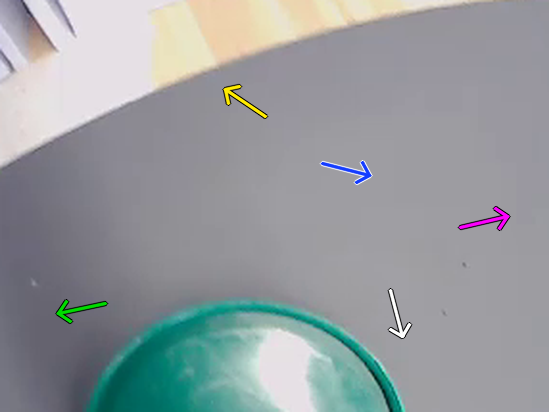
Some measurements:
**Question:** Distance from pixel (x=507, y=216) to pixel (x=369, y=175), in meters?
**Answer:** 0.045

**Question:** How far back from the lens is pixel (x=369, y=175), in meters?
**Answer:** 0.148

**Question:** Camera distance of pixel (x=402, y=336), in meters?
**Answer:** 0.140

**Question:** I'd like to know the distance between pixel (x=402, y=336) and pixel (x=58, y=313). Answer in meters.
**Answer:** 0.092

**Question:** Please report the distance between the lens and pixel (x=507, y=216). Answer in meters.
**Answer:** 0.149

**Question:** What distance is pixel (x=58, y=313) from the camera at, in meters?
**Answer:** 0.133

